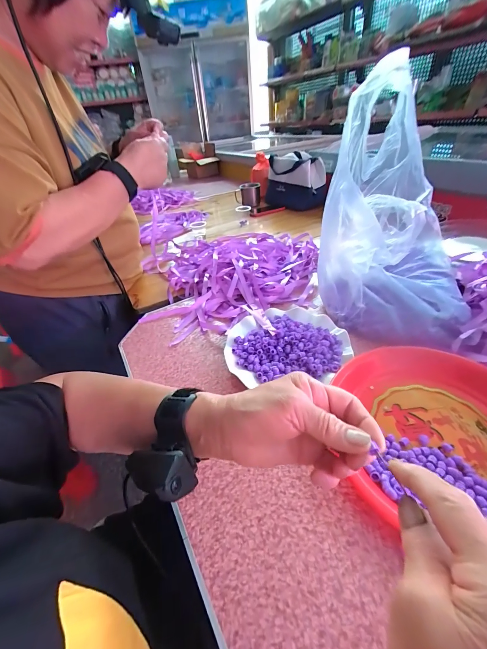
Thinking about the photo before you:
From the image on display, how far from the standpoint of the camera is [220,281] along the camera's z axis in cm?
57.6

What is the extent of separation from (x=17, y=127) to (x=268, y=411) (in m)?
0.460

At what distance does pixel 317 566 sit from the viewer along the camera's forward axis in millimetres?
229

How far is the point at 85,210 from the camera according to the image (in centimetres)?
40.3

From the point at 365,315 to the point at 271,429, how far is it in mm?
308

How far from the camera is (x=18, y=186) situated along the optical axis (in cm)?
34.8

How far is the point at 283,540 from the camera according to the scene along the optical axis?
24.4 centimetres

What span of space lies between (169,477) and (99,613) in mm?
84

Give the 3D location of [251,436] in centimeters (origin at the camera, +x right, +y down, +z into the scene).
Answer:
(0.6, 8.8, 21.4)

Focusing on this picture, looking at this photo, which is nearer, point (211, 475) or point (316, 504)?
point (316, 504)

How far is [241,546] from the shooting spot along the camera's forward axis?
0.803 feet

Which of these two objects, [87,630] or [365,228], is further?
[365,228]

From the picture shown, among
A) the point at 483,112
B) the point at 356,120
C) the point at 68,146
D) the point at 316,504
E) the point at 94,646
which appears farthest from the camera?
the point at 483,112

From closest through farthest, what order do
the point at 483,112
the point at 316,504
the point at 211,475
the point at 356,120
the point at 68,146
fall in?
the point at 316,504 < the point at 211,475 < the point at 356,120 < the point at 68,146 < the point at 483,112

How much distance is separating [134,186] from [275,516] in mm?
516

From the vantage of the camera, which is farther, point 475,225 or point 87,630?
point 475,225

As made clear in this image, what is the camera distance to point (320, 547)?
0.239 meters

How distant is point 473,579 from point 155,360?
0.411m

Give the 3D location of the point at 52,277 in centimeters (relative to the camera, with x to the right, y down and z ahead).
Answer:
(-35.9, -8.8, 51.1)

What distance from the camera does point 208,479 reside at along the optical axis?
293mm

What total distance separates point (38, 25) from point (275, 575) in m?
0.716

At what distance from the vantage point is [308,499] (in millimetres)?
268

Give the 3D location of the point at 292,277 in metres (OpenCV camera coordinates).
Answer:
(0.107, -0.103, 0.594)
